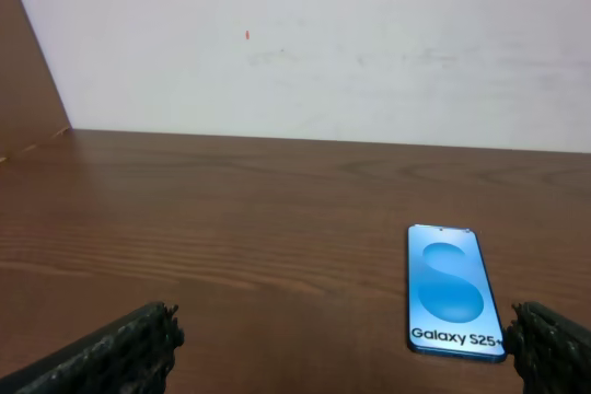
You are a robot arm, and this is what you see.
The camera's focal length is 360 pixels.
What gripper opening do I need for the phone located at x=454, y=328?
Answer:
7.3 centimetres
